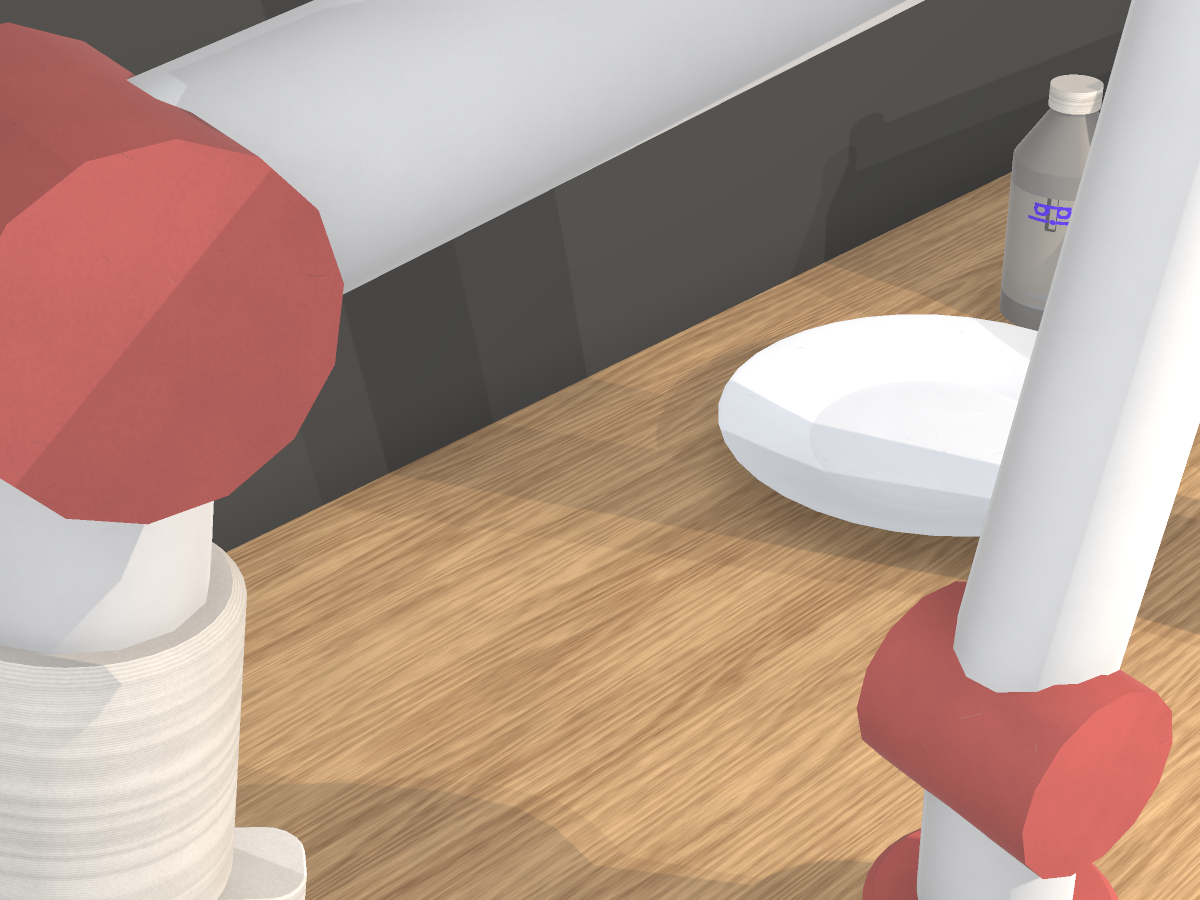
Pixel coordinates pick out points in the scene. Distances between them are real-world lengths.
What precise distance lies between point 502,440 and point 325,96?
27.36 inches

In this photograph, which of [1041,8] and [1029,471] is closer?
[1029,471]

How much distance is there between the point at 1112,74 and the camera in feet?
1.84

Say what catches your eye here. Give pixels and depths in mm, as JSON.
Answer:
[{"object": "plate", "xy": [882, 418], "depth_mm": 1043}]

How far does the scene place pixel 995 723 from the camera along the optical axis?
60.8 centimetres

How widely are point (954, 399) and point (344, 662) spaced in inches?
15.37

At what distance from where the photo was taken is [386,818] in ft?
2.57

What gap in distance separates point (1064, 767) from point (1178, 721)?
0.819 ft

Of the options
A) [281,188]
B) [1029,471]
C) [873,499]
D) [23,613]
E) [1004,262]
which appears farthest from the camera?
[1004,262]

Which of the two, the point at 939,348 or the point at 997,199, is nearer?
the point at 939,348

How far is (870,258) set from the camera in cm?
122.6

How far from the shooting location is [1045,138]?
1.09 meters

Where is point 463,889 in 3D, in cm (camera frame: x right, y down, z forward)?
(-5.4, 17.5, 74.7)

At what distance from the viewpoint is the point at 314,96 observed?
0.35 m

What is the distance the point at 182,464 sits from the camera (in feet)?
1.12

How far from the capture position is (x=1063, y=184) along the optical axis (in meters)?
1.08

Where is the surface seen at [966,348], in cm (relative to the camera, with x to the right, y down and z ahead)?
(21.3, -5.9, 109.1)
